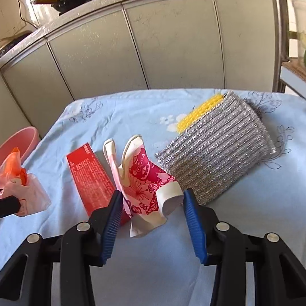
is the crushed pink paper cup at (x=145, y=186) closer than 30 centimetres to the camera Yep
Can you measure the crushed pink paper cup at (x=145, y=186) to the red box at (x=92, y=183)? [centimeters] 9.0 centimetres
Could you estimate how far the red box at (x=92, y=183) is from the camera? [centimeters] 19.2 centimetres
